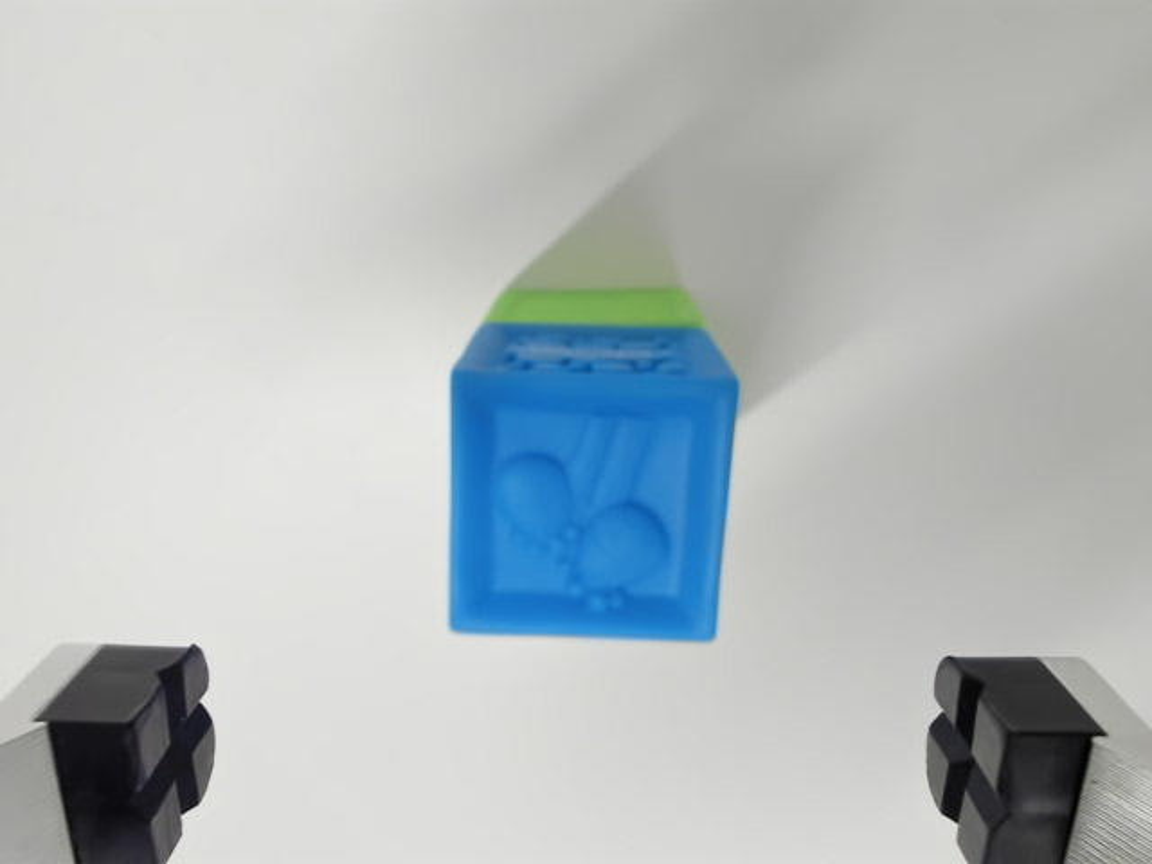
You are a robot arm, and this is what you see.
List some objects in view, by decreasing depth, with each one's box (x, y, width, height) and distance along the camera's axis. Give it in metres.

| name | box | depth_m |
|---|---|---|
| green block | [486, 288, 218, 40] | 0.248 |
| blue block | [452, 324, 286, 315] | 0.173 |

